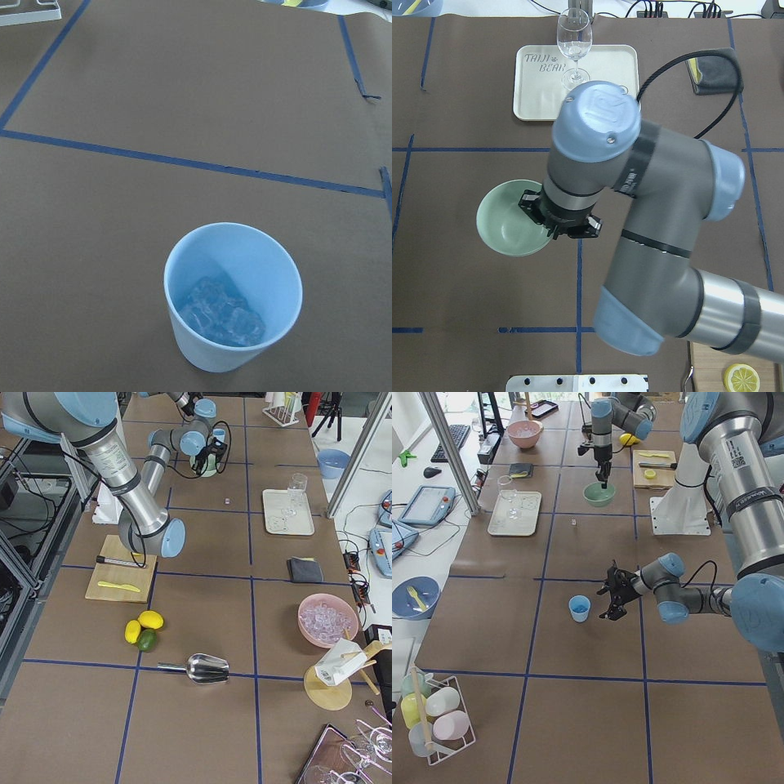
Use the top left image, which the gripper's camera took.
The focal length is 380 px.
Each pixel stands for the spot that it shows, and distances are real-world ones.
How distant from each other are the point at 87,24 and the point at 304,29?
1.074 feet

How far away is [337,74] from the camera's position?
1.700ft

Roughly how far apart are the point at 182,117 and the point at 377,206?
0.738 ft

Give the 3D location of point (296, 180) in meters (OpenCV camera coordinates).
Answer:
(0.102, -0.015, 0.385)

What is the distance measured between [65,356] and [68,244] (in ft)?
0.294

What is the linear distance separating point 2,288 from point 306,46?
50.5 centimetres

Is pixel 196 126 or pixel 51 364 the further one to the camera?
pixel 196 126

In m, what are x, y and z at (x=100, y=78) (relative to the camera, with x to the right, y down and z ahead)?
(-0.115, -0.141, 0.458)

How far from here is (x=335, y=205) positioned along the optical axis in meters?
0.369

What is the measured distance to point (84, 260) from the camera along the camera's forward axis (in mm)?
305

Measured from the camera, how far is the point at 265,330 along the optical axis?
0.246 meters

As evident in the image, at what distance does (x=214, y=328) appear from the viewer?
0.247 m

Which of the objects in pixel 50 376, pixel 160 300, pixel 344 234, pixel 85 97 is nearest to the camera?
pixel 50 376

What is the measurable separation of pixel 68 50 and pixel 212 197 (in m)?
0.292

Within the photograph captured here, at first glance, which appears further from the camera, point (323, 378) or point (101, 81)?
point (101, 81)

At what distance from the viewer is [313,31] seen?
59.1 centimetres

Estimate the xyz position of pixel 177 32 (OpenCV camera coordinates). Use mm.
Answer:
(-26, -235, 546)

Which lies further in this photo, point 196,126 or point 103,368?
point 196,126

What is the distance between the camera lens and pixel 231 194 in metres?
0.364

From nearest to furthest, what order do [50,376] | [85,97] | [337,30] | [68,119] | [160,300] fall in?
[50,376] → [160,300] → [68,119] → [85,97] → [337,30]

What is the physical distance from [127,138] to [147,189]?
0.072 m

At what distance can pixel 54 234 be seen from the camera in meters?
0.318

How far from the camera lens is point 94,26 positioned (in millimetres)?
532
